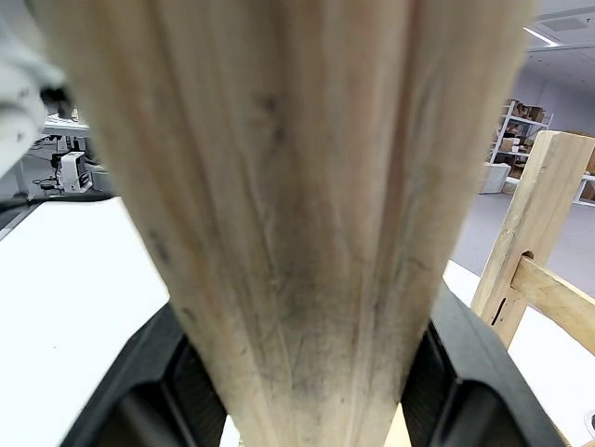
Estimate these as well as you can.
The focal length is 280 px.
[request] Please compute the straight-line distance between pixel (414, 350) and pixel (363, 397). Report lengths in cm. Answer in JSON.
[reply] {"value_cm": 1.8}
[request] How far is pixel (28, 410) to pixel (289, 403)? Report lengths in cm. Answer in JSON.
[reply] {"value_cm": 29.0}
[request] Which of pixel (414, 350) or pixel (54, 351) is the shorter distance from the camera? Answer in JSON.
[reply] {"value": "pixel (414, 350)"}
